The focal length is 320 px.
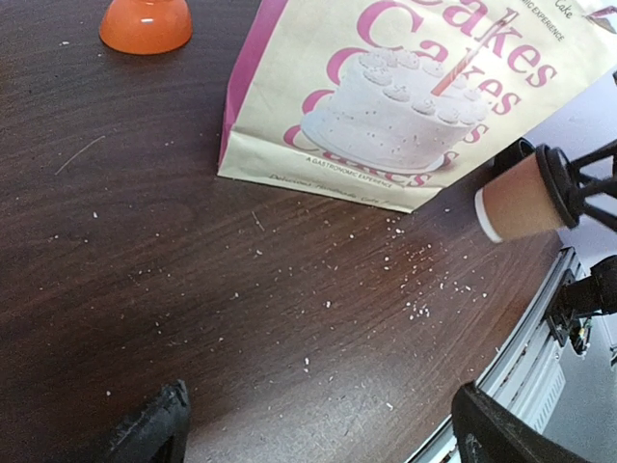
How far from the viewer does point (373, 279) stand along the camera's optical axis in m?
0.290

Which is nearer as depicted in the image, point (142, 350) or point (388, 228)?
point (142, 350)

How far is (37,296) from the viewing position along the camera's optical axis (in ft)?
0.523

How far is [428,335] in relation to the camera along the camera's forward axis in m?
0.292

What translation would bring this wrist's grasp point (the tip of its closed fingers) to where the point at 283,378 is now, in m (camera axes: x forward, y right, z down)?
(0.124, -0.025, 0.046)

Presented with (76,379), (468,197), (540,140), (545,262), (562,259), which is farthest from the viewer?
(540,140)

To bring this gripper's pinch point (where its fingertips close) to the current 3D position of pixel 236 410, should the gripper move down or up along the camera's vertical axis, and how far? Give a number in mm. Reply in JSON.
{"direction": "down", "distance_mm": 61}

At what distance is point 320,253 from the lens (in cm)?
27.7

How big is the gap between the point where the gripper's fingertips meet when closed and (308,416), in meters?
0.141

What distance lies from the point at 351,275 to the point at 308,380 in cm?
9.9

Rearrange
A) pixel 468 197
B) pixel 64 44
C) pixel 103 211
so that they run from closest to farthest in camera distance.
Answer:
pixel 103 211
pixel 64 44
pixel 468 197

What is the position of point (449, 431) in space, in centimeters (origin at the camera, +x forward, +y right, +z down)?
(25.7, 12.6, 18.2)

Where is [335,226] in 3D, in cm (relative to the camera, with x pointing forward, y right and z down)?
(29.7, 1.7, -1.4)

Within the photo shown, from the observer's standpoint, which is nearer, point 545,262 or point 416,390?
point 416,390

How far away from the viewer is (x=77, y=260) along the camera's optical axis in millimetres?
183

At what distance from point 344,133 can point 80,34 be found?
34.0 centimetres

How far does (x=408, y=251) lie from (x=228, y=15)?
1.324 feet

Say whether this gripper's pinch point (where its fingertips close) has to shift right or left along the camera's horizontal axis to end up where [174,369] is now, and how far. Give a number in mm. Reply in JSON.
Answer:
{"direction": "left", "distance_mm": 95}

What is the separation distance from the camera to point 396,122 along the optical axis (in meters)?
0.203

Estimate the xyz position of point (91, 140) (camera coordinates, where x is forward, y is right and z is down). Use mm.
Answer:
(220, -192, -85)

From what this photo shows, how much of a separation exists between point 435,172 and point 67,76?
0.367m

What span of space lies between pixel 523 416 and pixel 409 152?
34.5 cm

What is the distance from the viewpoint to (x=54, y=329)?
0.519 feet

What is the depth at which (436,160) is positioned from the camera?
242mm

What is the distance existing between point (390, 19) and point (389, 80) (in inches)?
1.63

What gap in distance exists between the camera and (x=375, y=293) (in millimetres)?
285

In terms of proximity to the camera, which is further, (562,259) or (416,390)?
(562,259)
